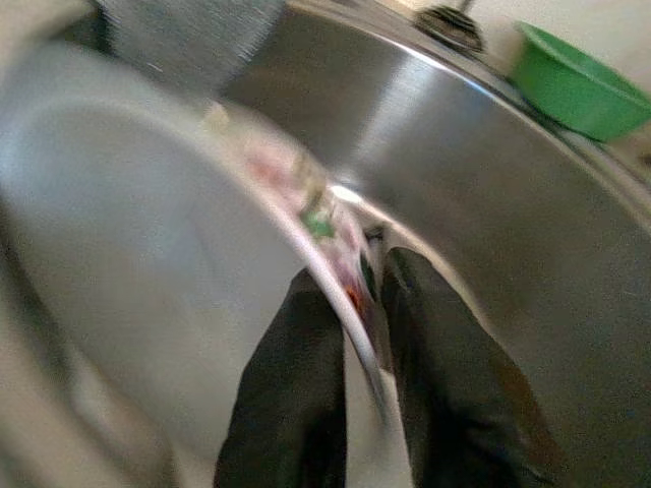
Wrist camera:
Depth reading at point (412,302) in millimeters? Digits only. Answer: 71
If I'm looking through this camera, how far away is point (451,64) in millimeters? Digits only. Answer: 373
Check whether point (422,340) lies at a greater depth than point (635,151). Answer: no
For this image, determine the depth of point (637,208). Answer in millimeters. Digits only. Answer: 318
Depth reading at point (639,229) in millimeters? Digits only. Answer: 310
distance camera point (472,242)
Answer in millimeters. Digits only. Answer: 407
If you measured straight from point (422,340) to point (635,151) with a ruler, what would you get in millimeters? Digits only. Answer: 425
